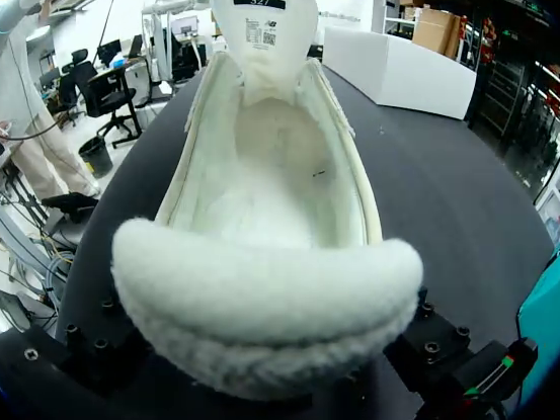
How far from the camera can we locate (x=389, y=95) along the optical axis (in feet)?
1.087

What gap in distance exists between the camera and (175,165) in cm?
20.5

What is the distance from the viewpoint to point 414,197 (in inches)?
7.27

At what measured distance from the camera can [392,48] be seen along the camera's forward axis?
254 mm

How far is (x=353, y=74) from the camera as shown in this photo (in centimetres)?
40.4

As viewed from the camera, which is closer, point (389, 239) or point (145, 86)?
point (389, 239)

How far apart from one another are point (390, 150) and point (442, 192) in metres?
0.086

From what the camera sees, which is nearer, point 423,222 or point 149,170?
point 423,222

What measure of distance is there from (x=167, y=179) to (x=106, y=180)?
1638mm

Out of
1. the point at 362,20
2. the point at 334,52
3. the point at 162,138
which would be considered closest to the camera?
the point at 162,138

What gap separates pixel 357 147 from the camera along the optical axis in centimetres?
23.8

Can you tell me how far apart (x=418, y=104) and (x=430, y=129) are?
0.086 m

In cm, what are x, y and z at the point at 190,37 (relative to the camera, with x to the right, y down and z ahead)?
(-158.6, -307.6, 267.8)

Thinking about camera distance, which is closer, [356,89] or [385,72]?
[385,72]

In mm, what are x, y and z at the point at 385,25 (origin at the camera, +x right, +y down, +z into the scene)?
(2327, -3812, 2839)

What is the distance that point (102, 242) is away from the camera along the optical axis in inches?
5.42

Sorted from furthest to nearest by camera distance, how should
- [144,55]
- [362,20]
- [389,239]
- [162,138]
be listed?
[362,20] > [144,55] > [162,138] > [389,239]

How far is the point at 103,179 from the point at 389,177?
1.854 m

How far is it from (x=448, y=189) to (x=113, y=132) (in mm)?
2651

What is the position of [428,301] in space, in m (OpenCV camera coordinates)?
(0.108, 0.068, 0.118)

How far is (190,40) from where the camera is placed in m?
2.709

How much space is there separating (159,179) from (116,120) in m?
2.274

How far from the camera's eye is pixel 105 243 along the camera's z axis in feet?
0.451
